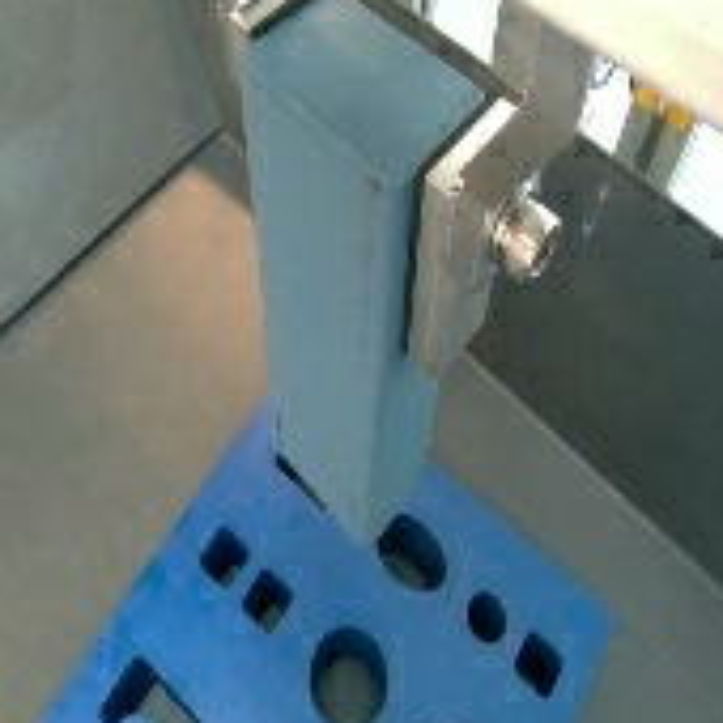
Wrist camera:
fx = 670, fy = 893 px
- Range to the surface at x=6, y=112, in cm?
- Approx. 49.5 cm.
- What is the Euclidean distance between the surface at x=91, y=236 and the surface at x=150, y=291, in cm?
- Approx. 6.6 cm.
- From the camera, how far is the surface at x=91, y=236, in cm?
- Approx. 53.1 cm.
